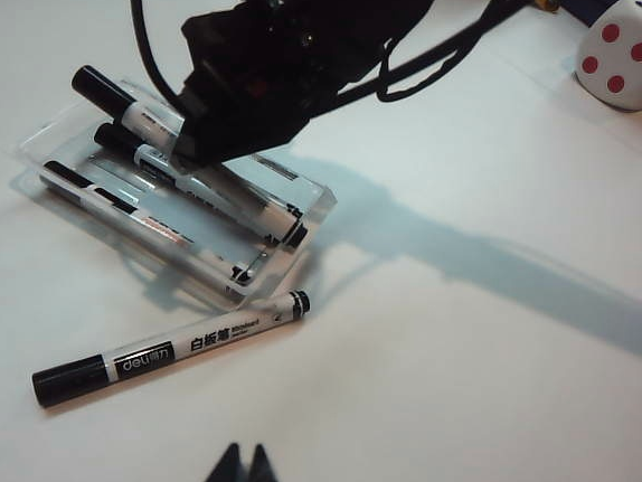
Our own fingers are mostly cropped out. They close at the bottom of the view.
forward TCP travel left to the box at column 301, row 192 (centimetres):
24.4
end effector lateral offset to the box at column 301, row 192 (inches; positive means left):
-0.5
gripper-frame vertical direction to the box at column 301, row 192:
down
